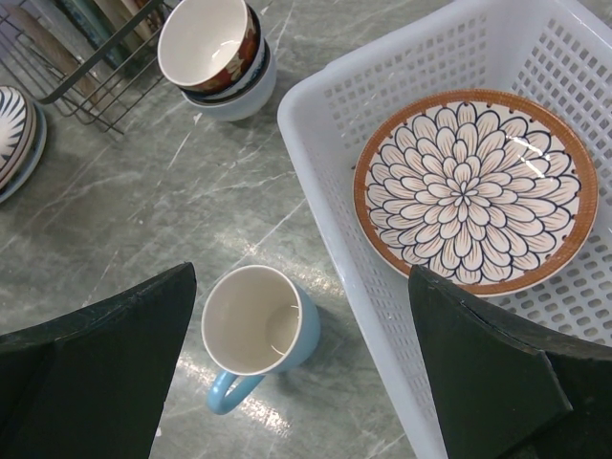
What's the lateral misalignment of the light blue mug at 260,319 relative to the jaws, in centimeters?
4.5 cm to the left, roughly.
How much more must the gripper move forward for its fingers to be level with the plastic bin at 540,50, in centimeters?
It's 26.0 cm.
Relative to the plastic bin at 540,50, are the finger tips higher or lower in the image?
In the image, the finger tips appear lower than the plastic bin at 540,50.
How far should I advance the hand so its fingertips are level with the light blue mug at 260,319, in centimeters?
7.9 cm in the pointing direction.
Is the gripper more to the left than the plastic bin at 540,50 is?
Yes
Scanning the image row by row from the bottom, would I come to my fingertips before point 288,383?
No.
